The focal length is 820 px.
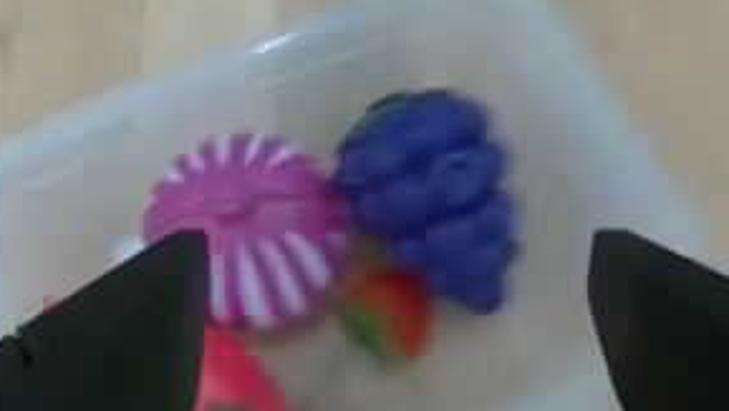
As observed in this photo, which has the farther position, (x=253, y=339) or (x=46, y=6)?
(x=46, y=6)

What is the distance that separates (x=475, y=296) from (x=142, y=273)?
143mm

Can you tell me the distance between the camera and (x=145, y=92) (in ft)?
0.73

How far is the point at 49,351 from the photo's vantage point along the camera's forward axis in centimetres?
7.1

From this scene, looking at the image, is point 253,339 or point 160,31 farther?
point 160,31

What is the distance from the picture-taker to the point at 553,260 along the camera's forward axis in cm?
25.6

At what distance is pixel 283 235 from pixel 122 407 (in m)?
0.14

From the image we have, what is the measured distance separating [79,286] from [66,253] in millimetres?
11

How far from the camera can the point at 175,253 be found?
9.7 cm

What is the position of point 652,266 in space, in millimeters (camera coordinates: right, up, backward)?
(32, -7, -95)

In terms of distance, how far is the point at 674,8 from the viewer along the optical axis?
0.28 meters

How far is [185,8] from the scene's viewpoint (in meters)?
0.29

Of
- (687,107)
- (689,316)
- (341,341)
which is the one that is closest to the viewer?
(689,316)

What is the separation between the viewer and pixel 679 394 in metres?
0.09

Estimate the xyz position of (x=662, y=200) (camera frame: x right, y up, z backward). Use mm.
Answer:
(76, 2, -212)

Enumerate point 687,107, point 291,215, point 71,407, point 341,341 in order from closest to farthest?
point 71,407 < point 291,215 < point 341,341 < point 687,107

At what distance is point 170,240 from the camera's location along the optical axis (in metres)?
0.10

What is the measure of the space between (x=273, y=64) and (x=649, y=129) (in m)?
0.13

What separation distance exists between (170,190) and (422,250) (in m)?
0.07

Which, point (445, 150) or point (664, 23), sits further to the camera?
point (664, 23)

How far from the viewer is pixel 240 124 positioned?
23.1cm

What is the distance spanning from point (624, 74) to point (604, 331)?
0.623ft

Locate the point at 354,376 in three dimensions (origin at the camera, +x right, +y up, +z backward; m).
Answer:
(-0.003, -0.050, -0.246)
